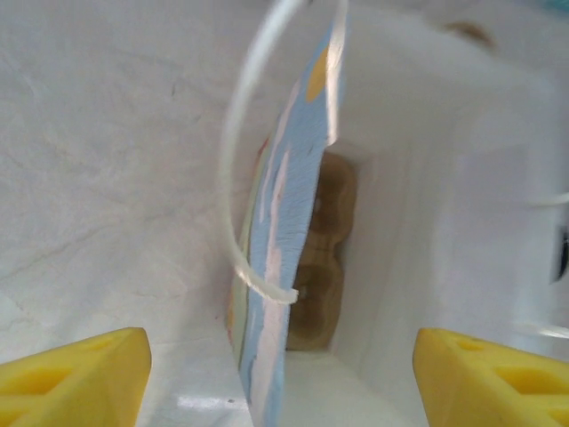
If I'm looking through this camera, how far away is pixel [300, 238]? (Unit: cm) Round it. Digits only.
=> 15
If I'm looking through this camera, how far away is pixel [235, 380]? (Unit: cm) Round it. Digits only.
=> 39
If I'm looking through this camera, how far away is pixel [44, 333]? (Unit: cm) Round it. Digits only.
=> 36
